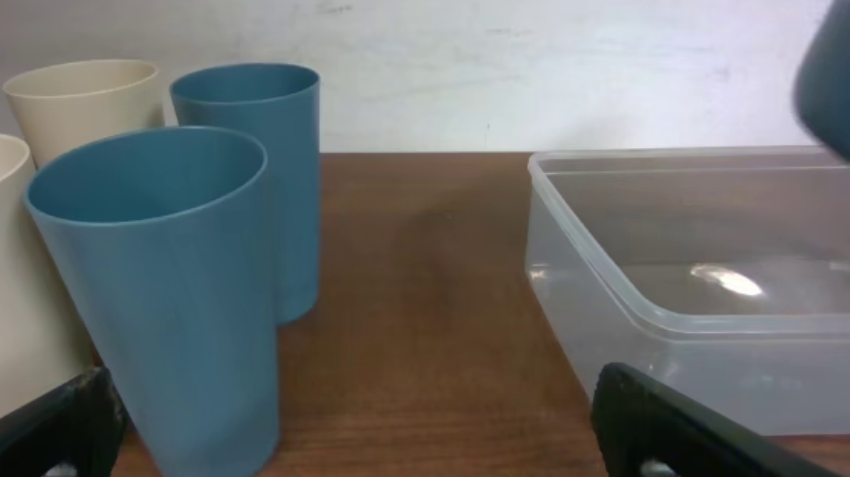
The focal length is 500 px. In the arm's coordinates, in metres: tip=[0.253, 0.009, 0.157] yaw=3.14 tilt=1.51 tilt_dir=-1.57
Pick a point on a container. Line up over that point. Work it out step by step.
Container: pixel (688, 240)
Where the gripper would land: below the image
Gap right in the image ≈ 0.268 m
Gap up in the image ≈ 0.276 m
Image right, in the arm's axes = (cos(yaw), sin(yaw)) = (cos(3.14), sin(3.14)) = (-1.000, 0.002)
Image up, in the arm's axes = (-sin(yaw), cos(yaw)) = (-0.002, -1.000)
Move = gap right · image right + gap up · image up = 0.268 · (-1.000, 0.002) + 0.276 · (-0.002, -1.000) = (-0.269, -0.275) m
Target = tip + move = (0.253, 0.009) + (-0.269, -0.275) = (-0.016, -0.266) m
Distance to move = √((-0.269)² + (-0.275)²) = 0.385 m
Lined up to begin with (within 0.02 m)? 0.385 ≥ 0.02, so no
